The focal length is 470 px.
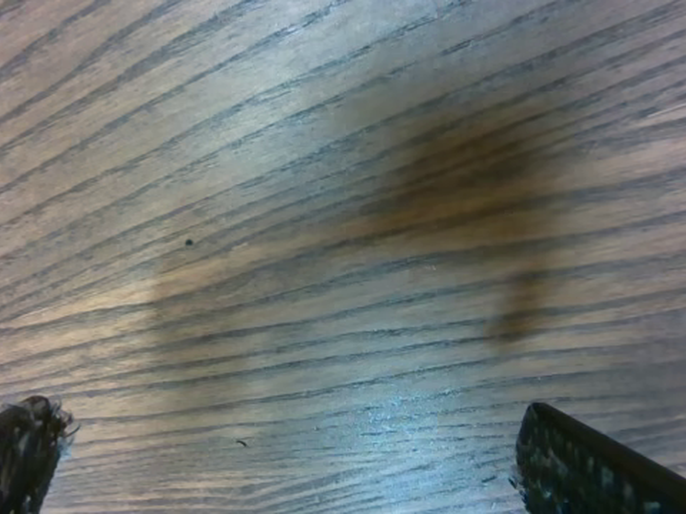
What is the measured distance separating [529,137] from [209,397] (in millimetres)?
110

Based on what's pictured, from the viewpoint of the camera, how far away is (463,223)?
0.371ft

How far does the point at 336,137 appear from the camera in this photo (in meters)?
0.110

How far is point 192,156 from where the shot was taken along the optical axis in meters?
0.115

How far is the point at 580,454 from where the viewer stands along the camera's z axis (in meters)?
0.079

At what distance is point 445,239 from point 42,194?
0.110m

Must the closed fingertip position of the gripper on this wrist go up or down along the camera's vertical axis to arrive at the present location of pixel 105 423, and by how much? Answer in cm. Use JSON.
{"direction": "down", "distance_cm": 2.0}

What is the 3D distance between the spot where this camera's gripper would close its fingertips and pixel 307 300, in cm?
3.7

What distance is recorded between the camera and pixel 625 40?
9.9 centimetres

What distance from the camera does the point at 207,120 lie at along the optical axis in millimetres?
112

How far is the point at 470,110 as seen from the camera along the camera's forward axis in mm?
106

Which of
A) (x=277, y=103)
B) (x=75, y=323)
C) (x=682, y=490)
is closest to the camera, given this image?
(x=682, y=490)

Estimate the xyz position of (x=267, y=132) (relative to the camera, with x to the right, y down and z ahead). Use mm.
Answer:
(-18, -30, 111)

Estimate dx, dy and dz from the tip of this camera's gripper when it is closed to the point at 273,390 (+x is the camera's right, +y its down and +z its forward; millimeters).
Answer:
(-10, 4, 38)

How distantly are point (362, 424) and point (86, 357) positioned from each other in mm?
87

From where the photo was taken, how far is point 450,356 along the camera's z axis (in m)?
0.124

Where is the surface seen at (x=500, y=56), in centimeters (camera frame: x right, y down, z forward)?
(3.3, -4.3, 10.2)

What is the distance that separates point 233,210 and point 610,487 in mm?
94

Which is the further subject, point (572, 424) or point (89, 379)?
point (89, 379)

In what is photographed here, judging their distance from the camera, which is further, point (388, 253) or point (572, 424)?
point (388, 253)

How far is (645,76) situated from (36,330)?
6.79 inches

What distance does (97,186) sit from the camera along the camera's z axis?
0.393 feet

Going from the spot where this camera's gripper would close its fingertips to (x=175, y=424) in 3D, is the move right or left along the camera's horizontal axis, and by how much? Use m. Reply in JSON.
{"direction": "left", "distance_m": 0.043}

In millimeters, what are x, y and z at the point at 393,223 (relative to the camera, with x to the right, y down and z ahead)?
(12, -8, 115)

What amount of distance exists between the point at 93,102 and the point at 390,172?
0.078 metres

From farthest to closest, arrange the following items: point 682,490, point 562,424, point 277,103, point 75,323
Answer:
point 75,323 → point 277,103 → point 562,424 → point 682,490

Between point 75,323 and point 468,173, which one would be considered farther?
point 75,323
